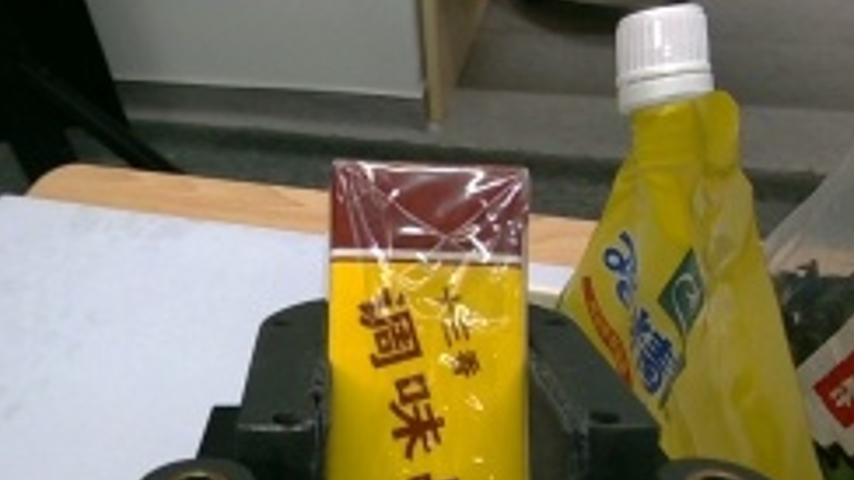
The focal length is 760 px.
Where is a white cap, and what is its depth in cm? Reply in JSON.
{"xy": [663, 33], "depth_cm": 17.1}
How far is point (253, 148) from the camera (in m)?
1.588
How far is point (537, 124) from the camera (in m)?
1.511
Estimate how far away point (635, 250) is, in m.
0.199
